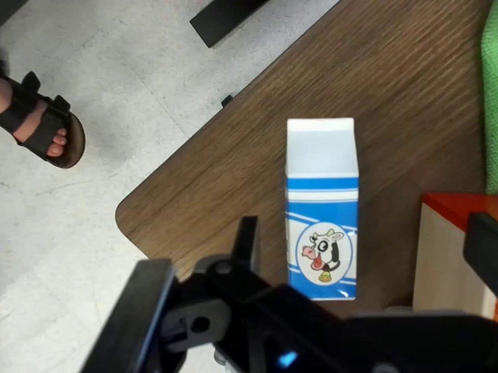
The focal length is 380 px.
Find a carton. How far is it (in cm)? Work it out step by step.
Pixel: (322, 222)
Endpoints: (286, 209), (358, 209)
Apparent span = 358 - 286 = 72 px
Physical span ~ 3.9 cm
Distance = focal length * physical span / apparent span = 380 * 3.9 / 72 = 20.6 cm
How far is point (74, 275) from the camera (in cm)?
111.4
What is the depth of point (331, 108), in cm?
23.9
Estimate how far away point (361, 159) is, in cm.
24.7
